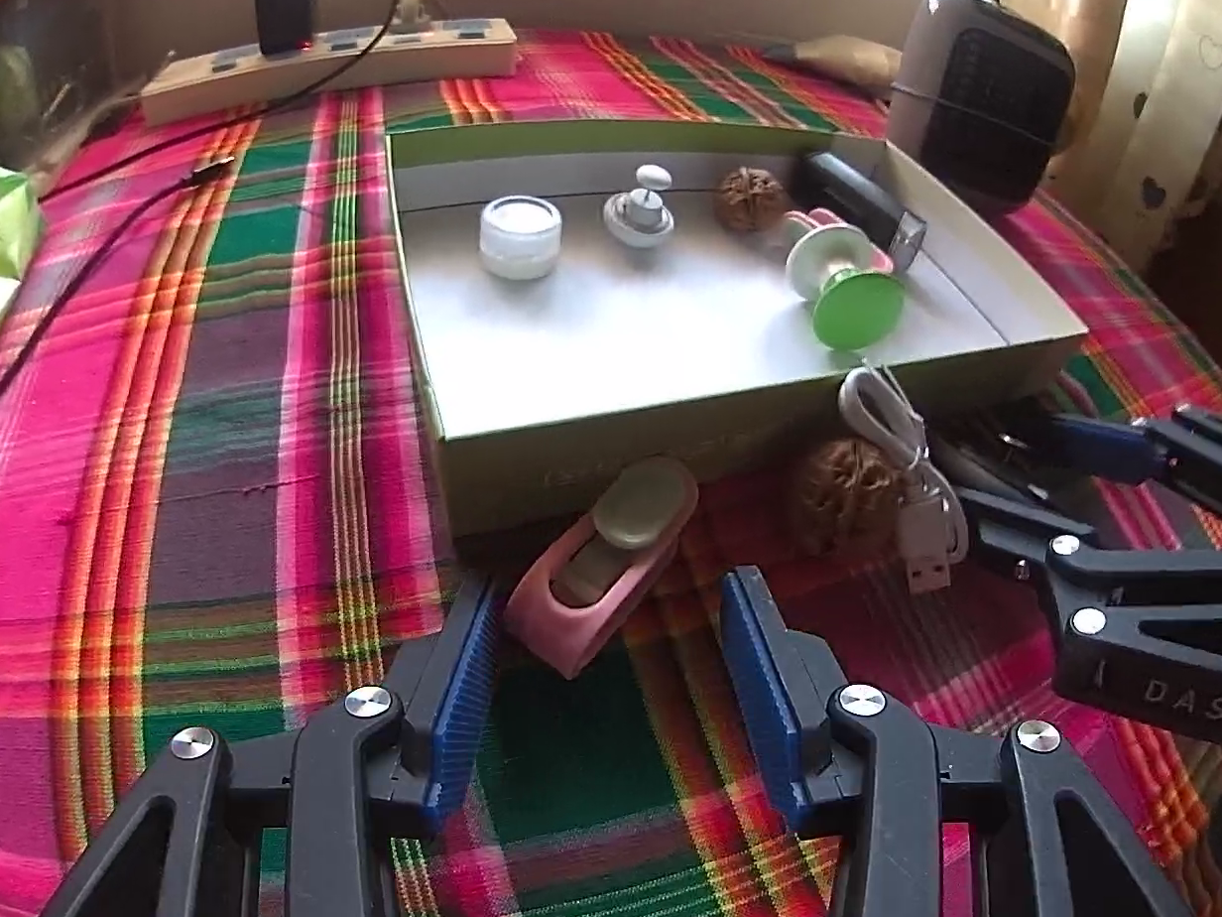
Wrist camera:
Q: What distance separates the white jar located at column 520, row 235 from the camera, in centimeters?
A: 18.6 cm
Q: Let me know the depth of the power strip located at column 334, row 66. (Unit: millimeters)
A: 298 mm
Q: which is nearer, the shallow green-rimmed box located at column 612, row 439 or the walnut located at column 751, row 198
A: the shallow green-rimmed box
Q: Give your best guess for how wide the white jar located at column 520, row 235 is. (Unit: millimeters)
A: 27 mm
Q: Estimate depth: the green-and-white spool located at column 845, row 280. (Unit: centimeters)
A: 17.6 cm
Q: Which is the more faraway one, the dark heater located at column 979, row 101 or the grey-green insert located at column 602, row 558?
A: the dark heater
